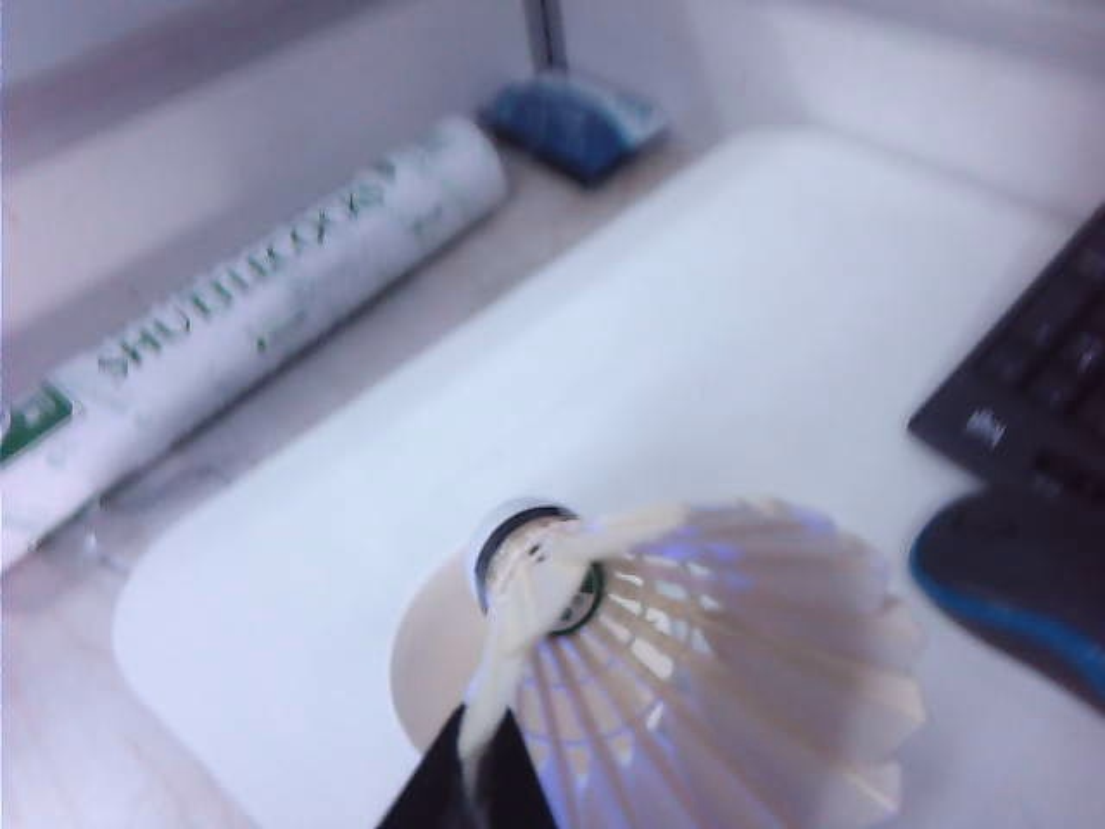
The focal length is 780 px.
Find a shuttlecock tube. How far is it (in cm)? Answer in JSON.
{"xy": [242, 329], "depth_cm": 44.5}
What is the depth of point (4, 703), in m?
0.365
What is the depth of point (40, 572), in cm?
41.3
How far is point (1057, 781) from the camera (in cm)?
24.3
